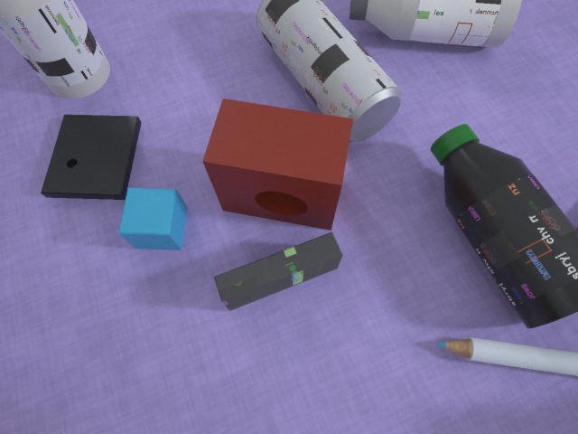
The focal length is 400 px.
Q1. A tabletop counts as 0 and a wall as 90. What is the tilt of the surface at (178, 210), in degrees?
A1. 90 degrees

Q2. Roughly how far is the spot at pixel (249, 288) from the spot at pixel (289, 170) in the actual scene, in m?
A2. 0.074 meters

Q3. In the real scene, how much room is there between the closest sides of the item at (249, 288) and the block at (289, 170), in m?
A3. 0.014 meters

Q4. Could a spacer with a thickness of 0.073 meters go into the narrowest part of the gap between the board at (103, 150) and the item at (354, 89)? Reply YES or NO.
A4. YES

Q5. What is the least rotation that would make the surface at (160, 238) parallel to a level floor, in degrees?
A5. 88 degrees

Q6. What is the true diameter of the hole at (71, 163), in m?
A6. 0.008 meters

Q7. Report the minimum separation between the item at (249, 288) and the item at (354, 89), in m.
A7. 0.080 meters

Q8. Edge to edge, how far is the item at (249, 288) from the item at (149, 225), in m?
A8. 0.041 meters

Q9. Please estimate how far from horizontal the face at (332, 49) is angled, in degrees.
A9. 11 degrees

